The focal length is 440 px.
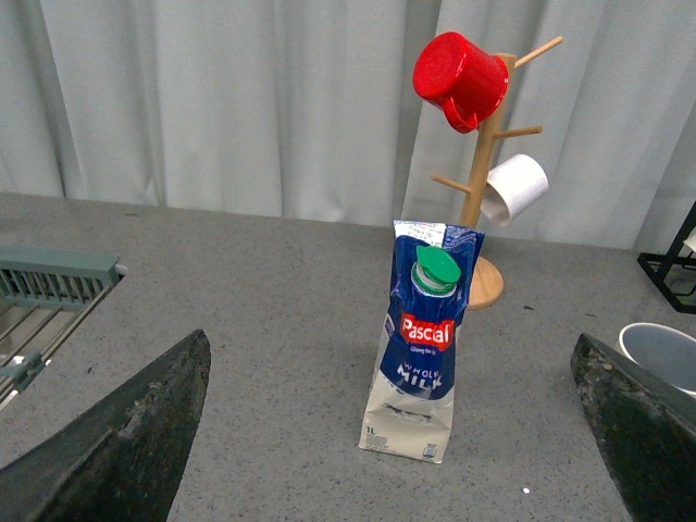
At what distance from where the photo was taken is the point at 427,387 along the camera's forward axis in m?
0.293

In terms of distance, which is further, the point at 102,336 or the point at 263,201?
the point at 263,201

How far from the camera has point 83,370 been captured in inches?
17.34

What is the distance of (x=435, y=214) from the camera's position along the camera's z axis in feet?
2.277

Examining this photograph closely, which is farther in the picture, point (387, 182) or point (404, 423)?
point (387, 182)

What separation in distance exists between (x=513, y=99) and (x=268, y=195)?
1.296 feet

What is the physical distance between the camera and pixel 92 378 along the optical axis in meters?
0.432

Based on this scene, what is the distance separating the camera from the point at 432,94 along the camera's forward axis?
0.414 meters

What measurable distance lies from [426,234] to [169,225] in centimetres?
51.6

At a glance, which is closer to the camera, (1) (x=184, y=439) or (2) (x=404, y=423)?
(1) (x=184, y=439)

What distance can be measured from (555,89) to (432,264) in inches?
16.96

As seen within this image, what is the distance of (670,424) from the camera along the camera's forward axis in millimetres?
72

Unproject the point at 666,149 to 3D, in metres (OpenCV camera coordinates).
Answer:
(0.453, -0.168, 0.611)

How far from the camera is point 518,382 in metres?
0.459

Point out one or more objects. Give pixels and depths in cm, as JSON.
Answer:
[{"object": "glossy red cup", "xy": [459, 79], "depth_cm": 39.6}]

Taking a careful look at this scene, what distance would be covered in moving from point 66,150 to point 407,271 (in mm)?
695

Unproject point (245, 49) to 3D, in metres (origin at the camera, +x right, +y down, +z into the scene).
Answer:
(-0.140, -0.300, 0.593)

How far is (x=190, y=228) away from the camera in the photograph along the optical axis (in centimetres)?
68.7
